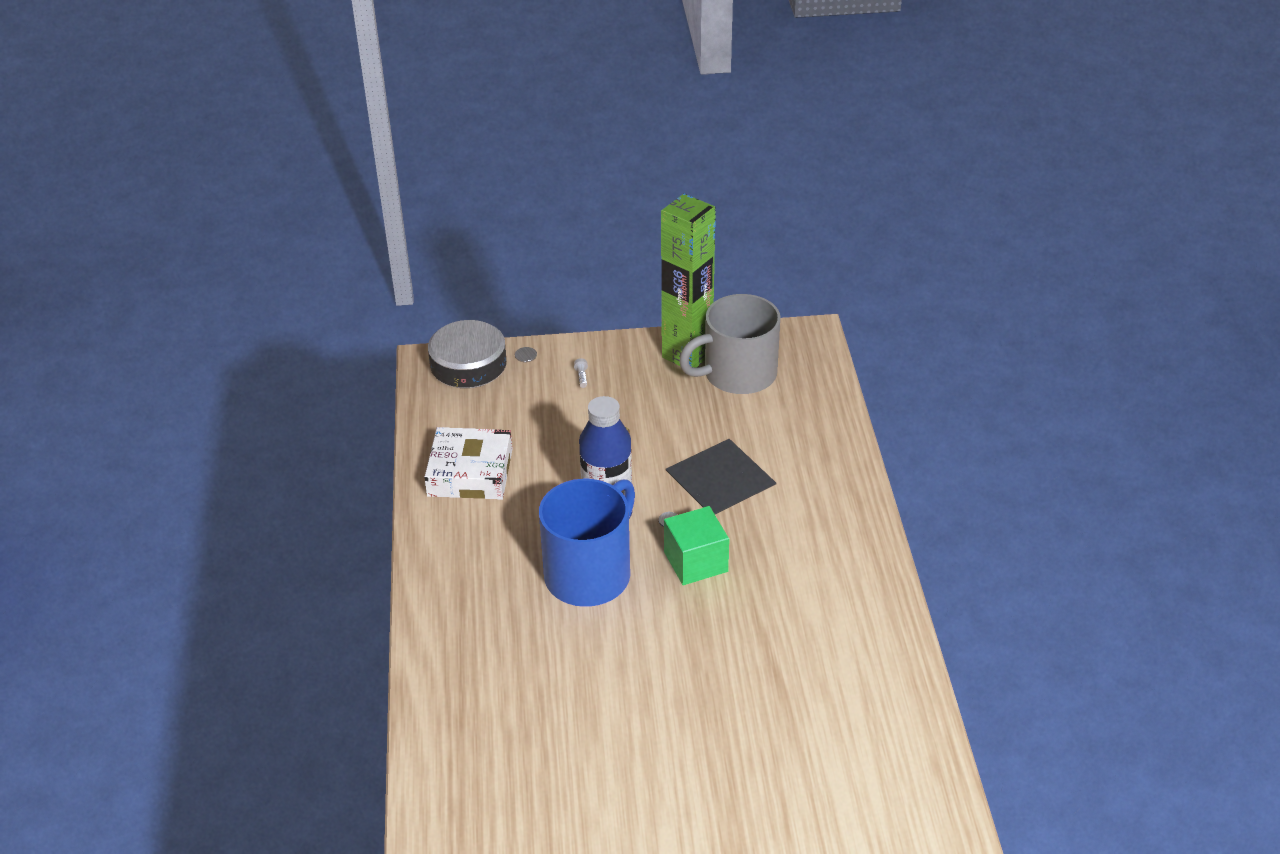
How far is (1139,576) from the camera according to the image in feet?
8.923

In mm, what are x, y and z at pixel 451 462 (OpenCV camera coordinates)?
(-192, 36, 1629)

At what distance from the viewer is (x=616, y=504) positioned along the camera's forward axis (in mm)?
1523

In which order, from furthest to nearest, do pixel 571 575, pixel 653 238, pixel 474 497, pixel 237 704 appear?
pixel 653 238 → pixel 237 704 → pixel 474 497 → pixel 571 575

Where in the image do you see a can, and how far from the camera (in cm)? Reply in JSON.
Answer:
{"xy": [467, 354], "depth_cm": 174.7}

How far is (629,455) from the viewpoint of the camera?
1553mm

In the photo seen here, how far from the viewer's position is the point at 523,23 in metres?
4.193

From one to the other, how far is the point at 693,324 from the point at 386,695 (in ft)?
3.562

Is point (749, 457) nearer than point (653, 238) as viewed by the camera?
Yes

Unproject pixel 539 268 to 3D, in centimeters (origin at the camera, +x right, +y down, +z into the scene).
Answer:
(-21.3, -33.6, 339.4)

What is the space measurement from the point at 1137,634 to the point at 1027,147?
4.839 ft

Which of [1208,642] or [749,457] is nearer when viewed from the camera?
[749,457]

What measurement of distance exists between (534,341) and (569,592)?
40.1cm

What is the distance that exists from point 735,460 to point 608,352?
226 mm

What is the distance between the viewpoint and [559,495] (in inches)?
59.92

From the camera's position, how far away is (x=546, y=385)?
1.760 metres

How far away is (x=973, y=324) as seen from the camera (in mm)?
3233

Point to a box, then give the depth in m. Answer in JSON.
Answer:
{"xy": [686, 275], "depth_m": 1.691}

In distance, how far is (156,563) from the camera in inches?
109.22
